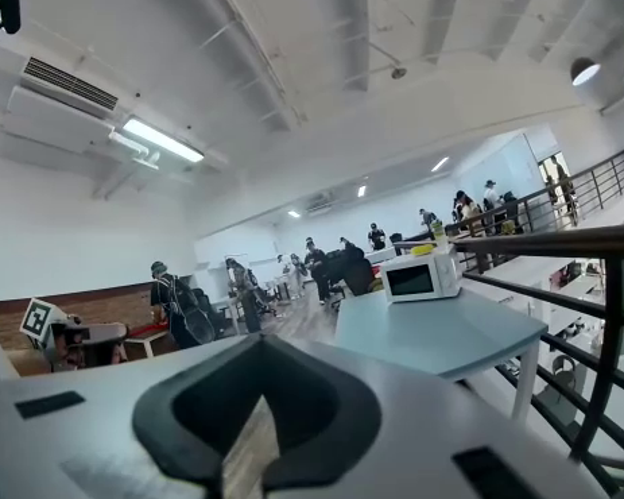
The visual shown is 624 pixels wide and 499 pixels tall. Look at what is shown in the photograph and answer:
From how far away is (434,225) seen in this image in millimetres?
1155

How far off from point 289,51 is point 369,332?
2960mm

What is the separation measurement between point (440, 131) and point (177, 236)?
493.4 centimetres

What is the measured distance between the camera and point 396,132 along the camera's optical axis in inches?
114.85

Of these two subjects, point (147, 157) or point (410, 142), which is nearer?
point (147, 157)

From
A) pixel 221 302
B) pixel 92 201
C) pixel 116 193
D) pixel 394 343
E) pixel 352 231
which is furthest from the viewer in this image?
pixel 352 231

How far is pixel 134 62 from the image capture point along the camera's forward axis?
98.3cm

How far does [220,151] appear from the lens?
3.03 meters

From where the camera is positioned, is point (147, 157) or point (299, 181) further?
point (299, 181)

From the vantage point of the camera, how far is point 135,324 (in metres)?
2.11

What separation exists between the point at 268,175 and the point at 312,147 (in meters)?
0.87

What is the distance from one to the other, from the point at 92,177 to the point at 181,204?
6.083 feet

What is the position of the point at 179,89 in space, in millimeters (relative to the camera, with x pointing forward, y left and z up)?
(1570, 1427, 1822)

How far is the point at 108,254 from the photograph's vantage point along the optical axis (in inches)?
76.43

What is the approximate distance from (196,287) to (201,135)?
269.9 cm

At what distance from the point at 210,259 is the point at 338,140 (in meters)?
3.44

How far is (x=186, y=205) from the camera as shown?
3577mm

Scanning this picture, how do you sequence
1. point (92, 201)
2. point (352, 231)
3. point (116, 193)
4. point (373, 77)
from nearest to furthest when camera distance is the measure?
point (92, 201) < point (116, 193) < point (373, 77) < point (352, 231)

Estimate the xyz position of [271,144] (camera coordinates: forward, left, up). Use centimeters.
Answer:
(322.2, 65.9, 183.0)

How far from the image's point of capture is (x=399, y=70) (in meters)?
1.81

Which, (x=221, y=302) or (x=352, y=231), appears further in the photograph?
(x=352, y=231)

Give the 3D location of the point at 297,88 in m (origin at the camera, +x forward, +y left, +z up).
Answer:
(2.287, 0.112, 2.182)

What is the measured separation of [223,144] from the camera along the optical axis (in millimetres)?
2889
